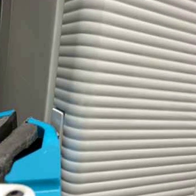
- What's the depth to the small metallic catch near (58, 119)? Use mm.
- about 170 mm
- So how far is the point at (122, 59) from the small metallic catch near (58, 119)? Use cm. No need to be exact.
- about 6 cm
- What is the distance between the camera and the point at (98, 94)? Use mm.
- about 162 mm
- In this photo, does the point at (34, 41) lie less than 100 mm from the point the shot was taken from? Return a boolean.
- false
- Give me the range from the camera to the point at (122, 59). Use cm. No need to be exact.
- about 16 cm
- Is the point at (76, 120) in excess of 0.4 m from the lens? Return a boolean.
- false
